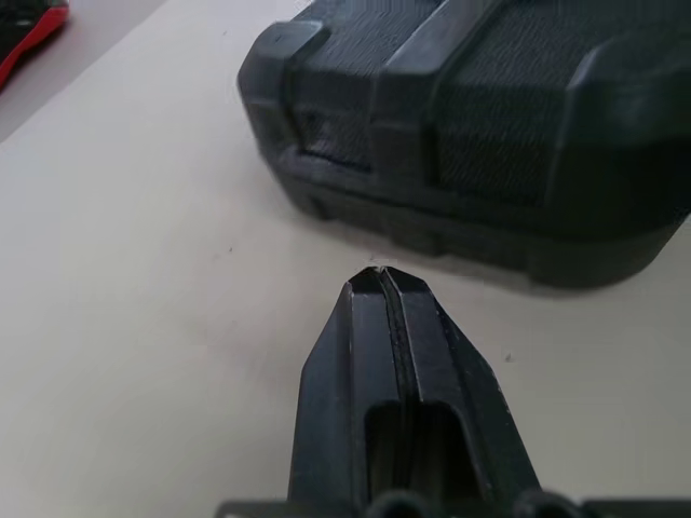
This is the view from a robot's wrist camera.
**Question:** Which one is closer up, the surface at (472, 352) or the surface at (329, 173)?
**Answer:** surface at (472, 352)

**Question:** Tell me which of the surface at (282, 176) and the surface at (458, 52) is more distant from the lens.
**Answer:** surface at (282, 176)

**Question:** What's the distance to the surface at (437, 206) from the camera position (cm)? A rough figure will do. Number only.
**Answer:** 10

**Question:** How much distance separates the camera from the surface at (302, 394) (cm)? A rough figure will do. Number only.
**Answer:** 6

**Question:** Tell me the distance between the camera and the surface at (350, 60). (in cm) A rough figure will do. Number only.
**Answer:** 10

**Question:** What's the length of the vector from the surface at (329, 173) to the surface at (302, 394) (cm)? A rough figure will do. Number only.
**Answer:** 7

